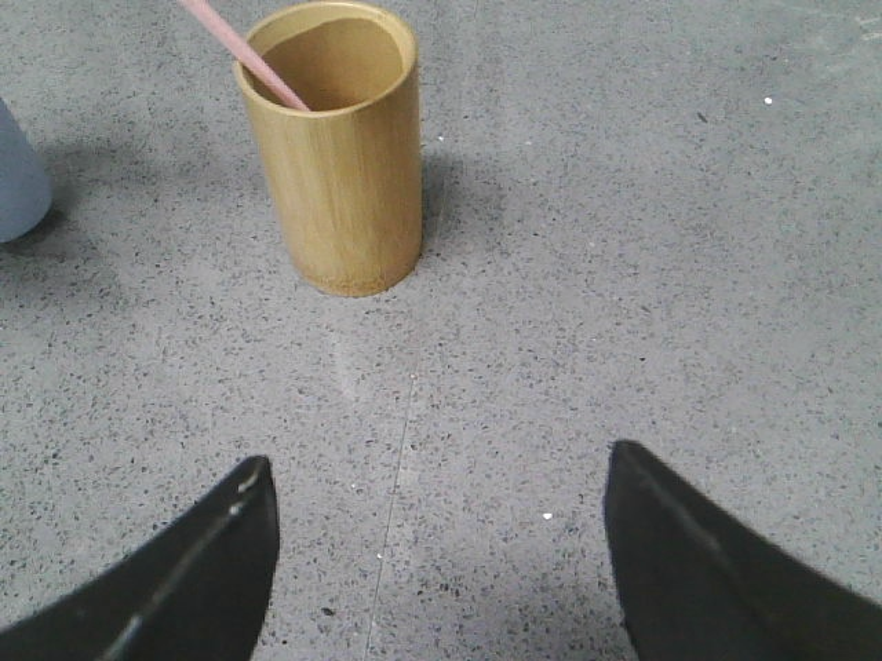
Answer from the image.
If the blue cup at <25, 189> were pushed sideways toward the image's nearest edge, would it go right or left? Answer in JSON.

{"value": "left"}

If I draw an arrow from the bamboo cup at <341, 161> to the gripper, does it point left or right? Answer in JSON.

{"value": "right"}

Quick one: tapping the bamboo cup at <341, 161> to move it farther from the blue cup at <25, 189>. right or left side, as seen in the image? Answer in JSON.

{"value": "left"}

